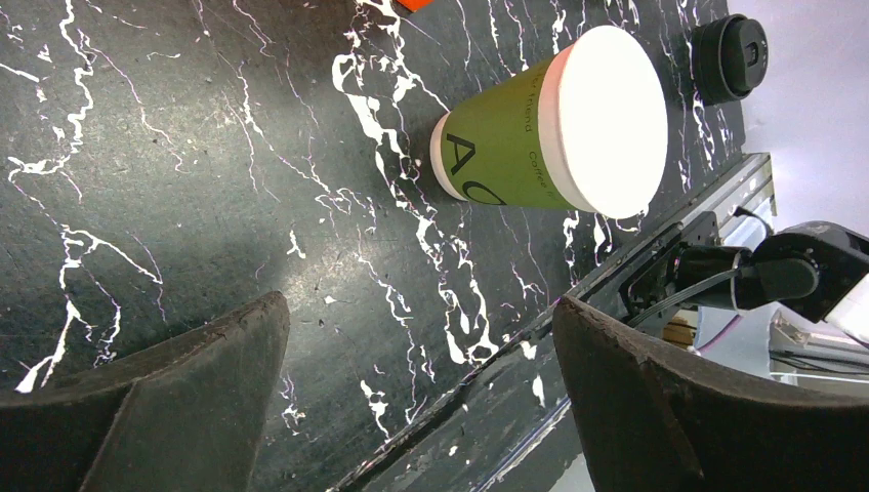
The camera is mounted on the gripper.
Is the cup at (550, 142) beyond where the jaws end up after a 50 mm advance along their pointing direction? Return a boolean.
true
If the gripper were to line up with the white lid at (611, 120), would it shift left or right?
right
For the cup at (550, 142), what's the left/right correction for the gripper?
55 mm to the right
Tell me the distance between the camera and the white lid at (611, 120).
198 mm
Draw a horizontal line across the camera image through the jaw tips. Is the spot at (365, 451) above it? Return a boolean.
false
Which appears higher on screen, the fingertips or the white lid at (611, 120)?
the white lid at (611, 120)
